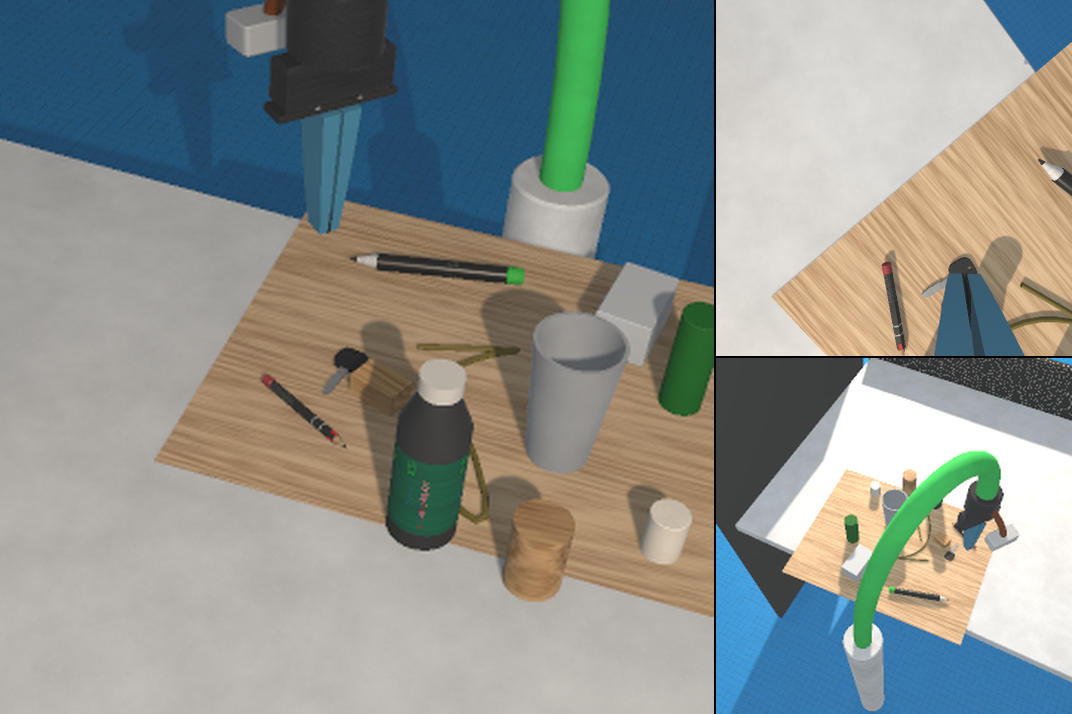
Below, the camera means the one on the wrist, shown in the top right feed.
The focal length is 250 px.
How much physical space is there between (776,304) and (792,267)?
0.040m

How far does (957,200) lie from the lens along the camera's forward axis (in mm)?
224

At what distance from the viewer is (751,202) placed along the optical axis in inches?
10.46

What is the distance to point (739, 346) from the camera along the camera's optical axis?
0.917 ft

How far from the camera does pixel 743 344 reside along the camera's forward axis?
0.279 metres

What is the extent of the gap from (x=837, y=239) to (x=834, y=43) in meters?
0.180

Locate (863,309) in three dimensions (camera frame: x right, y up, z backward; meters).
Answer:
(-0.025, -0.127, -0.250)

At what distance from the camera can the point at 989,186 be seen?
21.7cm

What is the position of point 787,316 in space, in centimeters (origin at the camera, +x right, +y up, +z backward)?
(-9.7, -13.4, -26.7)

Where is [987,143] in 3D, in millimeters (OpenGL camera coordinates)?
(87, 32, -214)

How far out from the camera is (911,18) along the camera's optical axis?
0.222 metres

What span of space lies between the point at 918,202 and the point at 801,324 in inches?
6.50

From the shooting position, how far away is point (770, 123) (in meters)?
0.256

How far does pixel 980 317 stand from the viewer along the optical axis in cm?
8.1

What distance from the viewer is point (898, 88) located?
22.9cm
